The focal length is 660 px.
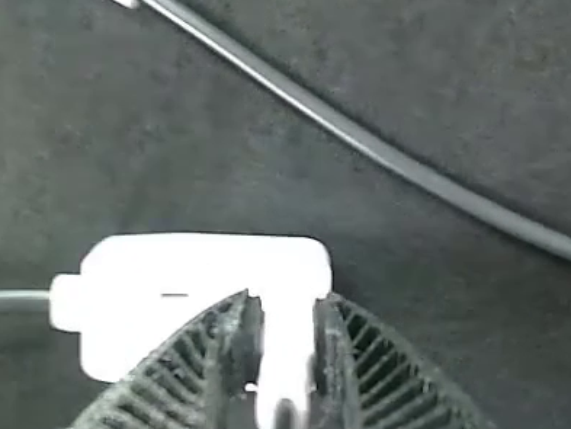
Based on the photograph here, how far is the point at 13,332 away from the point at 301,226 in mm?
74

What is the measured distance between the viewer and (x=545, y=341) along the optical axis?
13.3cm

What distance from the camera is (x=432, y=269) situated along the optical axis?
136 millimetres

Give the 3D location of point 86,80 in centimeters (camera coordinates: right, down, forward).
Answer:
(-4.2, -2.8, 14.5)

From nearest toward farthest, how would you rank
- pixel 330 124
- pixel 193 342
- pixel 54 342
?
pixel 193 342 < pixel 330 124 < pixel 54 342

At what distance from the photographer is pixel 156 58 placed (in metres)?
0.141

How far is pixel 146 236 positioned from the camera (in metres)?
0.148

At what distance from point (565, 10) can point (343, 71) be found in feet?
0.142

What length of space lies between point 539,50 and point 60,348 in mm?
124

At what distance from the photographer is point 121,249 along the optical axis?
14.6 centimetres

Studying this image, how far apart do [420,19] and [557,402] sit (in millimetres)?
83

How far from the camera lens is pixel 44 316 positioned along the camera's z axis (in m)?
0.157

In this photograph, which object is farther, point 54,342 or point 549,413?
point 54,342

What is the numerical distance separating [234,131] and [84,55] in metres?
0.036

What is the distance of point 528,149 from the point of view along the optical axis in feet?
0.419

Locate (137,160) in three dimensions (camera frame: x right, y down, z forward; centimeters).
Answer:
(-3.2, -1.2, 14.6)

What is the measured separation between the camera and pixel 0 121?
151 millimetres

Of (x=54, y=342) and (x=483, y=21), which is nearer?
(x=483, y=21)

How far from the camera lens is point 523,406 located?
0.449ft

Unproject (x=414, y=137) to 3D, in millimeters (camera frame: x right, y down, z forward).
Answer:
(26, -16, 132)

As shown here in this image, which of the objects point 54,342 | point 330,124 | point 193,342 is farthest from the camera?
point 54,342

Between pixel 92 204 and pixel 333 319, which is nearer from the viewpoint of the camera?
pixel 333 319
